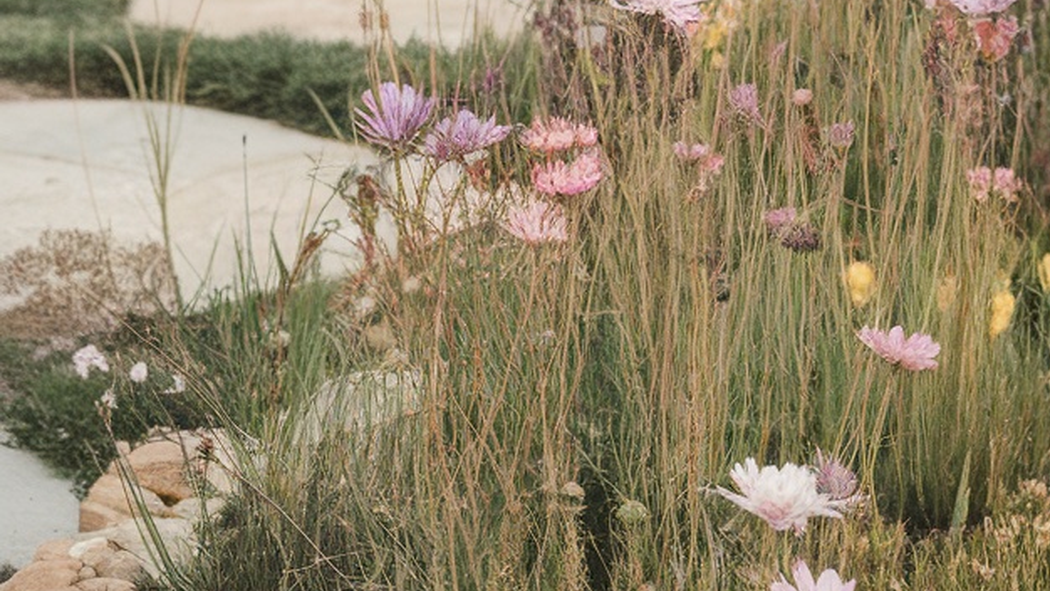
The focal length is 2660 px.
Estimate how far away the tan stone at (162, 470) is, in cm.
282.0
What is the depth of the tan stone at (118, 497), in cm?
274.5
